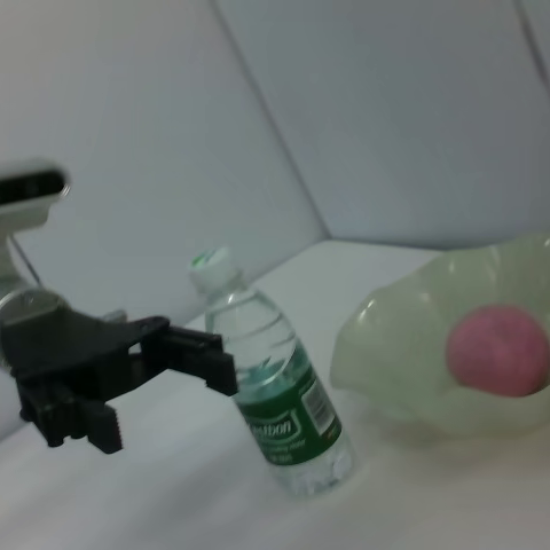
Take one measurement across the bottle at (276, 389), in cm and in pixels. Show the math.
True span: about 17.8 cm
Opposite edges: (207, 254), (328, 489)
Apparent span = sqrt((328 - 207)^2 + (489 - 254)^2) = 264 px
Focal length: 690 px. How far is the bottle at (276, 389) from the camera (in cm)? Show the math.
Depth = focal length * true span / apparent span = 690 * 17.8 / 264 = 46.5 cm
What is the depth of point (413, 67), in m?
0.643
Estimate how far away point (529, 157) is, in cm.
58.5
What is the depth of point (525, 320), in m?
0.448
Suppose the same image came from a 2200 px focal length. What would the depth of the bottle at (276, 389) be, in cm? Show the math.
Depth = focal length * true span / apparent span = 2200 * 17.8 / 264 = 148.3 cm
